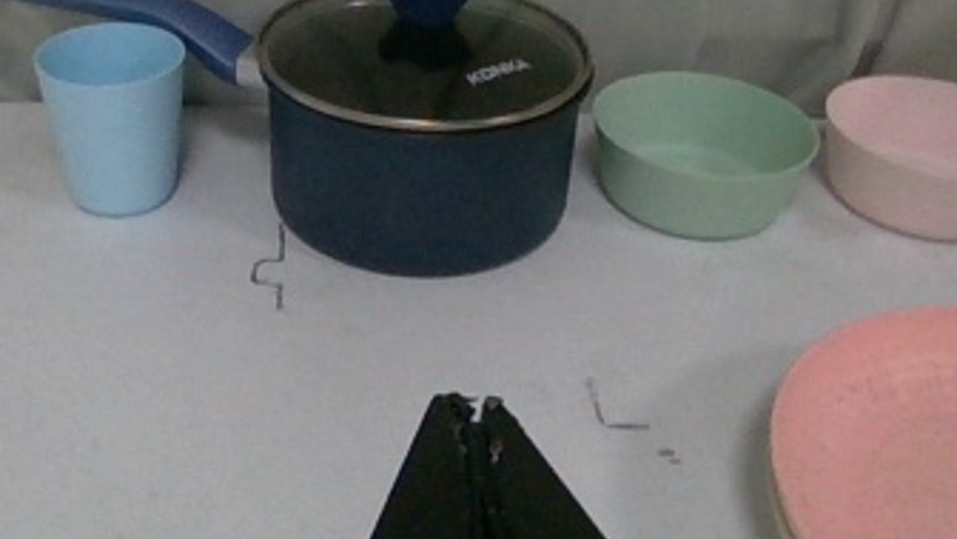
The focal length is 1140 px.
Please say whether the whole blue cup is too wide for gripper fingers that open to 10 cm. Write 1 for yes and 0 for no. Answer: 0
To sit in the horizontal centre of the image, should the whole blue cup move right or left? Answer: Right
